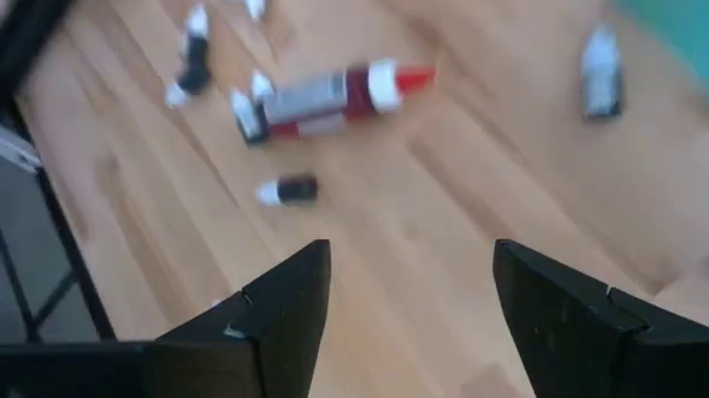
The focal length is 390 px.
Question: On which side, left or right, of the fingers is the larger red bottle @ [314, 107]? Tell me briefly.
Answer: The larger red bottle @ [314, 107] lies to the gripper's left.

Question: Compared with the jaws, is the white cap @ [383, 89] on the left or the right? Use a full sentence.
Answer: With the gripper as reference, the white cap @ [383, 89] sits to the left.

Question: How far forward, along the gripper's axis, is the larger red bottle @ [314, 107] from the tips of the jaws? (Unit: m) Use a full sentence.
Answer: Projected onto the approach axis, the distance from the fingertips to the larger red bottle @ [314, 107] comes to 0.161 m.

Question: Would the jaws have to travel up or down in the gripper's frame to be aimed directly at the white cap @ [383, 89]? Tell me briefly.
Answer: It's up in the gripper's frame.

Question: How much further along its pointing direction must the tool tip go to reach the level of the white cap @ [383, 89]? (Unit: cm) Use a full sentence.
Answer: The fingertips would draw even with the white cap @ [383, 89] after a forward move of 15.2 cm.

